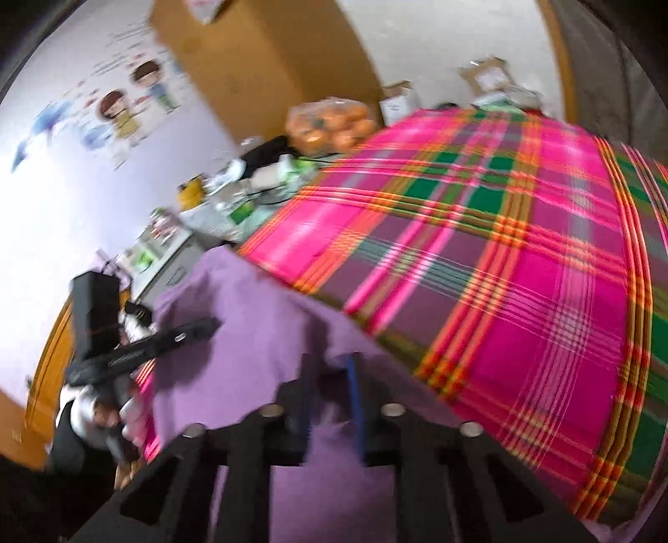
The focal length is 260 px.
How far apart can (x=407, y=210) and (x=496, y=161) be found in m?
0.14

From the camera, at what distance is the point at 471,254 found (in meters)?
0.17

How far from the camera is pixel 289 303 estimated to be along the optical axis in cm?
17.3

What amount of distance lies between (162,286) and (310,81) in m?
1.09

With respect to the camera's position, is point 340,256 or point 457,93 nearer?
point 340,256

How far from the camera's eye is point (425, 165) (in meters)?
0.27

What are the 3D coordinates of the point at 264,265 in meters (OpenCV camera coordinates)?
(-0.074, -0.031, 0.275)

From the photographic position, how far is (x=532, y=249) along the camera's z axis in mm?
144

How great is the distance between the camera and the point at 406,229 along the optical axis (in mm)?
214

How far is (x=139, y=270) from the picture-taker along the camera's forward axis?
102.5cm

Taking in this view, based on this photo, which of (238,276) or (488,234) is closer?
(488,234)

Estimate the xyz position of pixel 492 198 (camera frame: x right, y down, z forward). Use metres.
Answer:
(0.148, -0.088, 0.190)

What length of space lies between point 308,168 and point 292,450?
2.365ft

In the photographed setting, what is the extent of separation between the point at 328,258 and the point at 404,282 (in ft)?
0.26

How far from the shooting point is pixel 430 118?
0.37 m

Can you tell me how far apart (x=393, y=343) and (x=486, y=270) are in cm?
8.3

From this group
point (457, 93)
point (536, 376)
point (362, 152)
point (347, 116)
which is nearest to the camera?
point (536, 376)

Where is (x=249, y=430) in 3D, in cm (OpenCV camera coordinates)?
(-2.5, 4.2, 6.7)

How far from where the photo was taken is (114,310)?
0.20 metres

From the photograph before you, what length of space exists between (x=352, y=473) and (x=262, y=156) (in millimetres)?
908

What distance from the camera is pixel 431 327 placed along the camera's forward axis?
0.15 m

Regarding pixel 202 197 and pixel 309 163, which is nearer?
pixel 309 163

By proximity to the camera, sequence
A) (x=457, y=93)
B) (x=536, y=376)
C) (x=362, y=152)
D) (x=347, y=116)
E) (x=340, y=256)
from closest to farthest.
(x=536, y=376)
(x=340, y=256)
(x=362, y=152)
(x=347, y=116)
(x=457, y=93)
